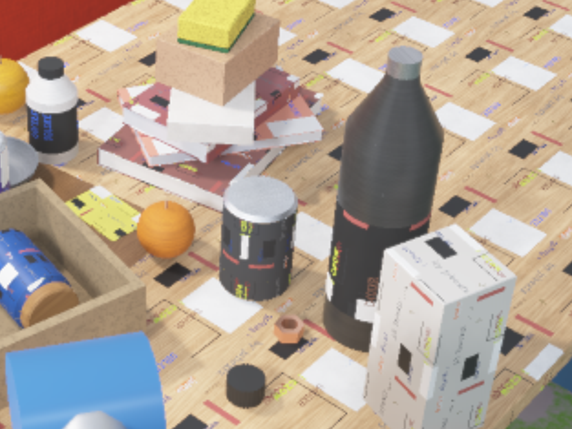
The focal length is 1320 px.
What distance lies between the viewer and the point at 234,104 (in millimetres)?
1470

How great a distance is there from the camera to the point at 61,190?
147.1 cm

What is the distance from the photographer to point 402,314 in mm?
1155

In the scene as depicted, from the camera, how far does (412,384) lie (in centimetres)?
117.7

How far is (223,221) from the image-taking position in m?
1.31

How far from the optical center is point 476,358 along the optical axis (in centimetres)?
117.2

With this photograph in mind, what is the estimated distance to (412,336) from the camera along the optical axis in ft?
3.78

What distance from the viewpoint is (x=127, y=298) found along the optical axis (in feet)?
4.06

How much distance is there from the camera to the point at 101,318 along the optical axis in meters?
1.23
